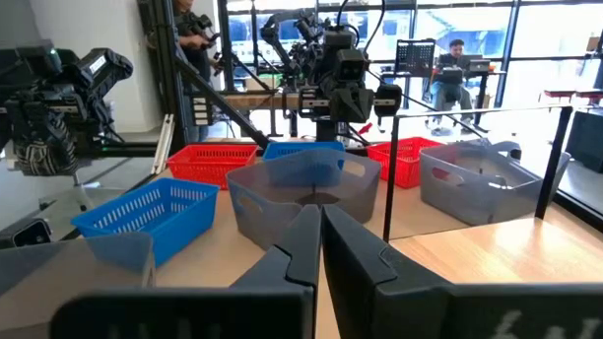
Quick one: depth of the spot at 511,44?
Roughly 296.0 cm.
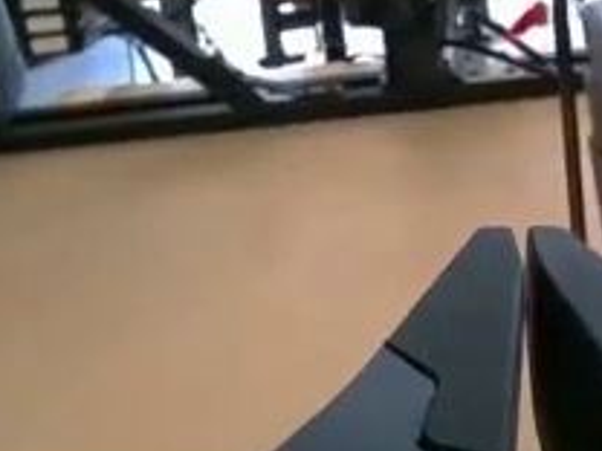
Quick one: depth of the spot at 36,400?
Roughly 46.3 cm.
